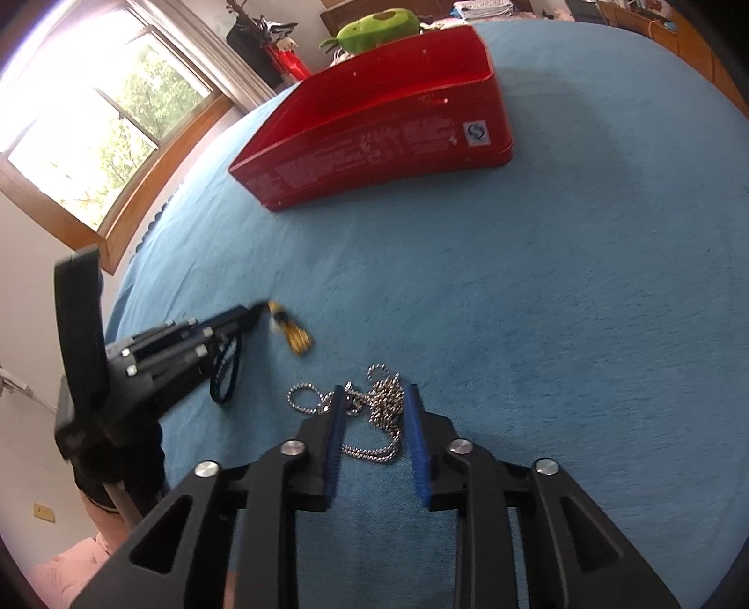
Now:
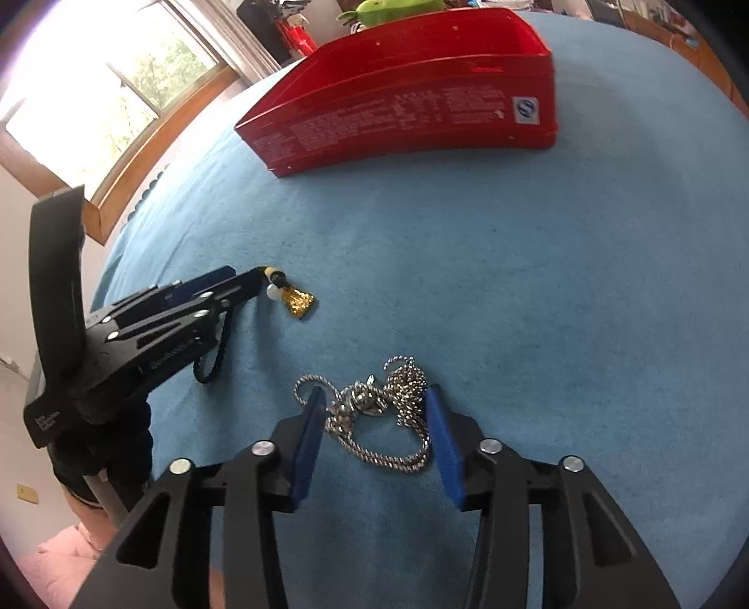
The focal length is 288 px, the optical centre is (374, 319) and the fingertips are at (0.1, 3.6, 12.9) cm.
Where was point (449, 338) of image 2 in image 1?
[409, 347]
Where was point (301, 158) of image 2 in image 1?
[288, 195]
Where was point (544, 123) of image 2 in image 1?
[496, 143]
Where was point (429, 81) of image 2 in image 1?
[388, 119]
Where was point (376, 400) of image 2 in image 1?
[352, 402]
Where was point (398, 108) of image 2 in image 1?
[364, 146]
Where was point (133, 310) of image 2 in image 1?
[151, 345]
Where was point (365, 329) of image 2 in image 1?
[343, 344]
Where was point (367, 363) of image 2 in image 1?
[345, 372]
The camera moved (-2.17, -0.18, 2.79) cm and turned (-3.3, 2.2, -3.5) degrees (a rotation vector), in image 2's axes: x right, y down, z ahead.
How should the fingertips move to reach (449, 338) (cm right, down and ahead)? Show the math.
Match in image 1: (409, 347)
Lens distortion: small
Corrected for the turn = (409, 347) rotated by (3.3, -2.2, 3.5) degrees = (396, 332)
Parallax in x = 396 - 449 = -53 px
Pixels from centre = 396 - 374 = 22 px
Depth = (focal length × move right - pixels from centre × move ahead) / parallax = (288 × (-2.17) - 22 × 2.79) / (-53) = (-624.96 - 61.38) / (-53) = -686.34 / (-53) = 12.9 cm
Right of the camera = (x - centre x) × depth / focal length = (449 - 374) × 12.9 / 288 = 3.4 cm
Down from the camera = (y - centre y) × depth / focal length = (338 - 319) × 12.9 / 288 = 0.9 cm
From the fingertips = (right, down, depth) - fingertips = (3.4, 0.9, 12.9) - (0.1, 3.6, 12.9) = (3.3, -2.7, 0.0) cm
Is that point where the fingertips would close? no
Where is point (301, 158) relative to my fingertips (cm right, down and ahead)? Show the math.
Match in image 1: (288, 195)
Lens distortion: too large to triangulate
Estimated depth ≈ 21.8 cm
Right of the camera ≈ -6.4 cm
Down from the camera ≈ -14.1 cm
From the fingertips = (right, down, depth) - fingertips = (-6.4, -14.1, 21.8) - (0.1, 3.6, 12.9) = (-6.5, -17.7, 8.9) cm
Is that point where the fingertips would close? no
